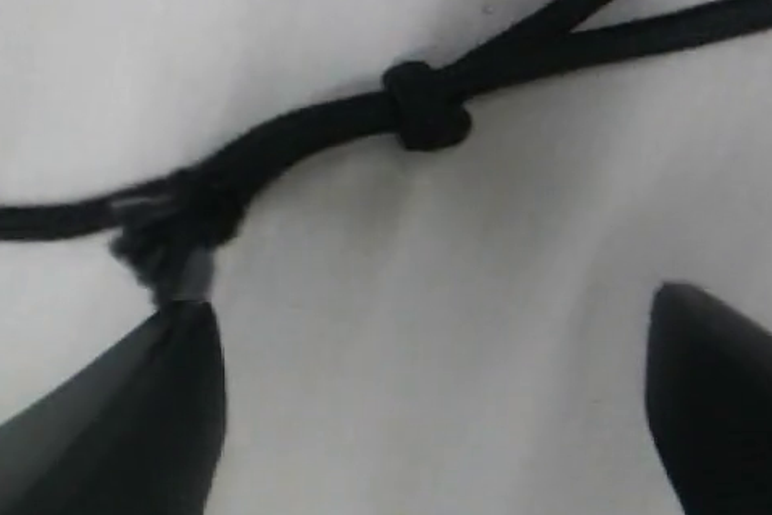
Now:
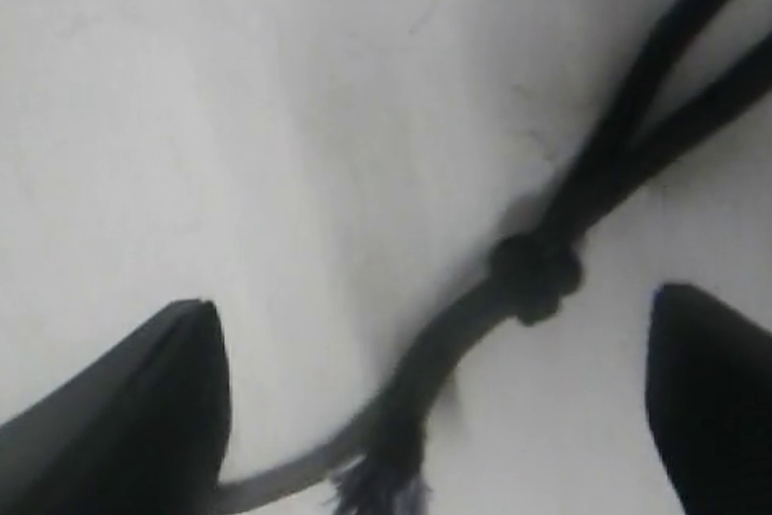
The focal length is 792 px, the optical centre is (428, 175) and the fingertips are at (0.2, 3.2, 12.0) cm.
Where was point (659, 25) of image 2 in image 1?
out of view
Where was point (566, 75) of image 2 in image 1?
out of view
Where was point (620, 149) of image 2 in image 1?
[560, 32]
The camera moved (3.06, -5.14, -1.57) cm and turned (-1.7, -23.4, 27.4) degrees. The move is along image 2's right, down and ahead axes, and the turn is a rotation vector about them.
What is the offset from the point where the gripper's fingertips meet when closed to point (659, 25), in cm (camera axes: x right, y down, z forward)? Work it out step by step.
In image 1: out of view, so can't triangulate
Depth ≈ 14.5 cm
Right of the camera = (x - centre x) * depth / focal length = (659 - 428) * 14.5 / 792 = 4.2 cm
Down from the camera = (y - centre y) * depth / focal length = (25 - 175) * 14.5 / 792 = -2.7 cm
Offset = (right, down, depth) - fingertips = (4.2, -2.7, 14.5) - (0.2, 3.2, 12.0) = (4.0, -5.9, 2.5) cm
Would the fingertips close on that exact spot? no
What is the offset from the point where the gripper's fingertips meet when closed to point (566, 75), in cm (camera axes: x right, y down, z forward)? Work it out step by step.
In image 1: out of view, so can't triangulate
Depth ≈ 15.4 cm
Right of the camera = (x - centre x) * depth / focal length = (566 - 428) * 15.4 / 792 = 2.7 cm
Down from the camera = (y - centre y) * depth / focal length = (75 - 175) * 15.4 / 792 = -1.9 cm
Offset = (right, down, depth) - fingertips = (2.7, -1.9, 15.4) - (0.2, 3.2, 12.0) = (2.5, -5.1, 3.4) cm
Would the fingertips close on that exact spot? no
